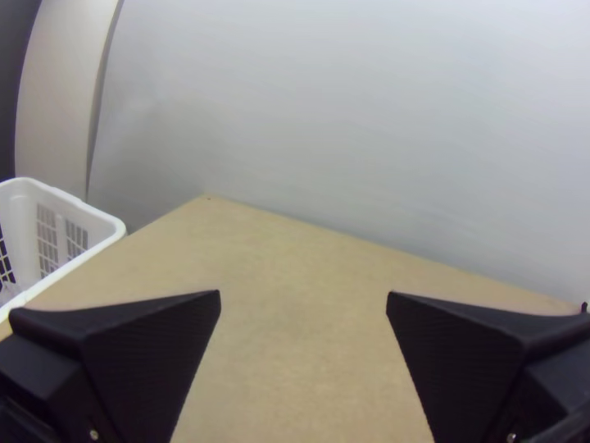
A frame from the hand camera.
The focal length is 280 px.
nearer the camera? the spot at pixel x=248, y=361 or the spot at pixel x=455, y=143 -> spot at pixel x=248, y=361
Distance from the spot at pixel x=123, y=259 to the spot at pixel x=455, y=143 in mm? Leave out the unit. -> 623
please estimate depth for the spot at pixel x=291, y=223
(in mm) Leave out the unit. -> 476
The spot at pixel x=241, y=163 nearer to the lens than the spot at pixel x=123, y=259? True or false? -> false
